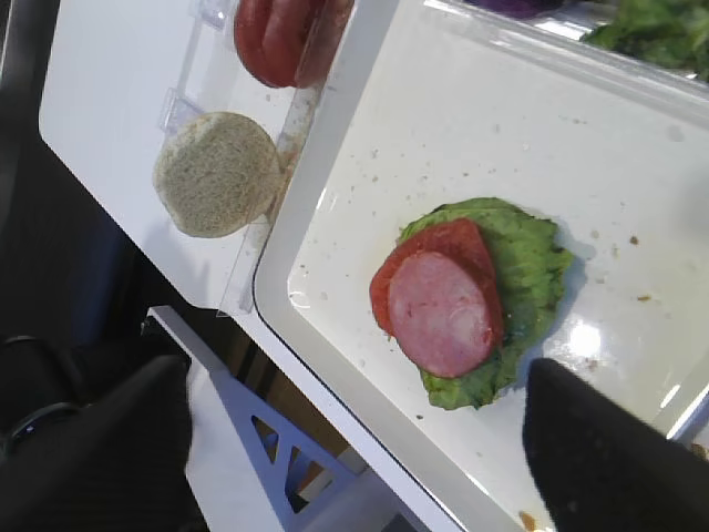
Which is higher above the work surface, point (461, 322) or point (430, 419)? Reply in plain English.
The one that's higher is point (461, 322).
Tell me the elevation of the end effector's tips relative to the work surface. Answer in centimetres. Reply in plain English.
The fingertips are 17.7 cm off the work surface.
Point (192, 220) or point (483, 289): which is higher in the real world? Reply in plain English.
The one that's higher is point (192, 220).
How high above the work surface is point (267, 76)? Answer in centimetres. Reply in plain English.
Point (267, 76) is 3.7 cm above the work surface.
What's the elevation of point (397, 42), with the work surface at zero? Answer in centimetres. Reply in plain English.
Point (397, 42) is 0.0 cm above the work surface.
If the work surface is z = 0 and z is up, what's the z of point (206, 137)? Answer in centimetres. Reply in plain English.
Relative to the work surface, the height of point (206, 137) is 6.8 cm.
